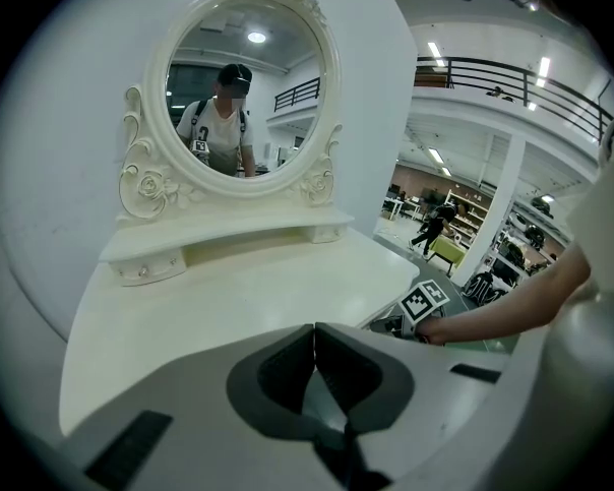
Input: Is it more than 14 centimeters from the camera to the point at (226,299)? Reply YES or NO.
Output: YES
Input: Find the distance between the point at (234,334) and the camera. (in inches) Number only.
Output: 8.7
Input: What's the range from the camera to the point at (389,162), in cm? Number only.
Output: 79.5
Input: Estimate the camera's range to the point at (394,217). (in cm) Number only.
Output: 490.7
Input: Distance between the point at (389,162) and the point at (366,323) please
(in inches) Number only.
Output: 36.2
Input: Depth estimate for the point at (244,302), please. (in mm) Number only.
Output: 281
